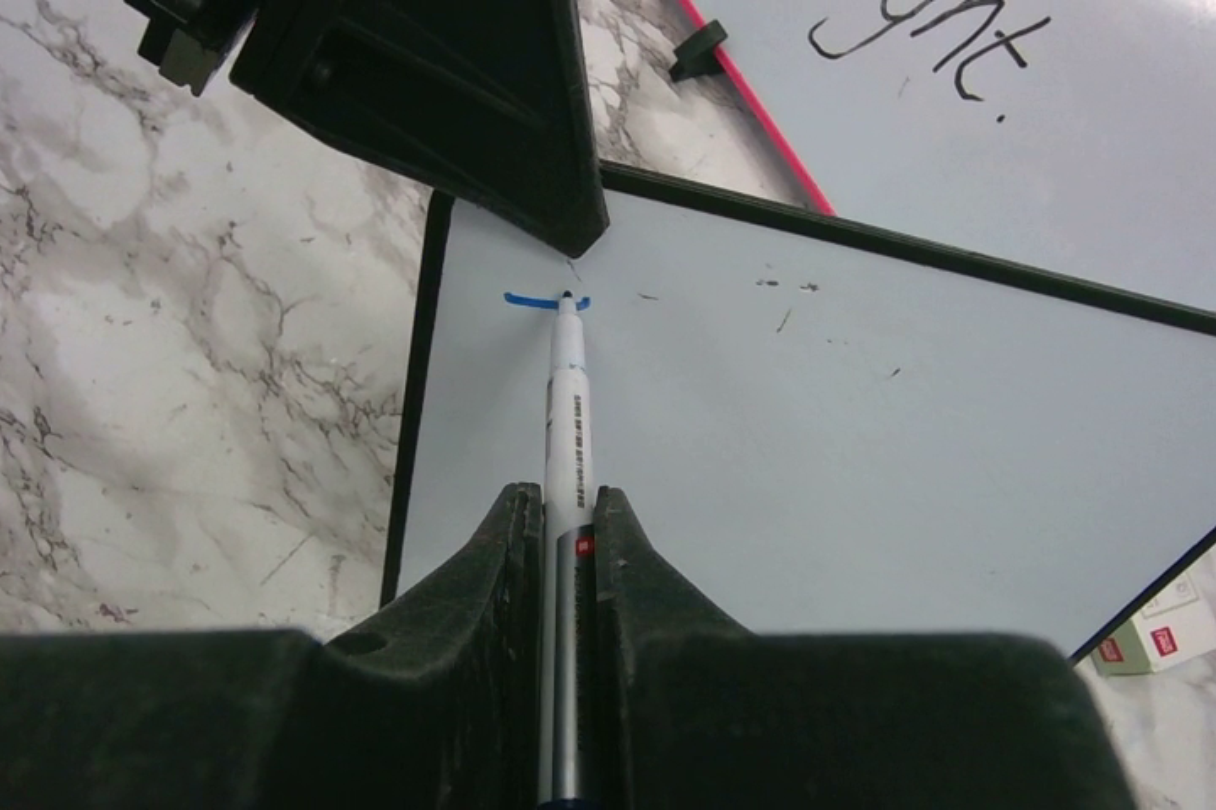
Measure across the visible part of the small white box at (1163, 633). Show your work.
Actual span ≈ 6.4 cm
Opposite edges: (1103, 673), (1208, 605)
Apparent span = √((1208 - 1103)² + (673 - 605)²) = 125 px
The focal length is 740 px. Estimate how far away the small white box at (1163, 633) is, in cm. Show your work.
Distance = focal length · actual span / apparent span = 740 · 6.4 / 125 = 37.9 cm
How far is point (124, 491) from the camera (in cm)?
31.0
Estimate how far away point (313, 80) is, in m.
0.142
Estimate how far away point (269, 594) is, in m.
0.311
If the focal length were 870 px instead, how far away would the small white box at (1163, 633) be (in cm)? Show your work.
Distance = focal length · actual span / apparent span = 870 · 6.4 / 125 = 44.5 cm
